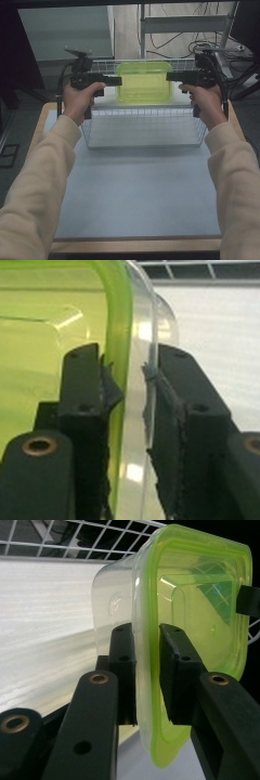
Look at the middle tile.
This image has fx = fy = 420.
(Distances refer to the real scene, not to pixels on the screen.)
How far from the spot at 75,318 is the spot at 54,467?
9.5 centimetres
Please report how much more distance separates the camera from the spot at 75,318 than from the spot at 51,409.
5.9 centimetres
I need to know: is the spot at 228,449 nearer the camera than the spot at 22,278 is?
yes
